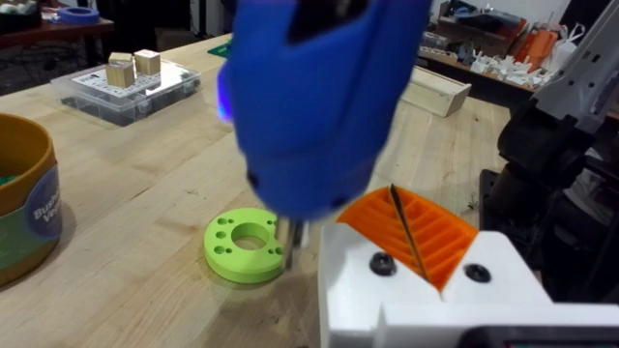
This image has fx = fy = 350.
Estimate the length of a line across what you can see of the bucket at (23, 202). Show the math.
Actual size ≈ 14.2 cm
Edges: (31, 121), (31, 271)
Size in the image = 271 - 121 = 150 px
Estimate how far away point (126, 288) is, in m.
0.308
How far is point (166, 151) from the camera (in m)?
0.488
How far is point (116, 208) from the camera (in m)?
0.384
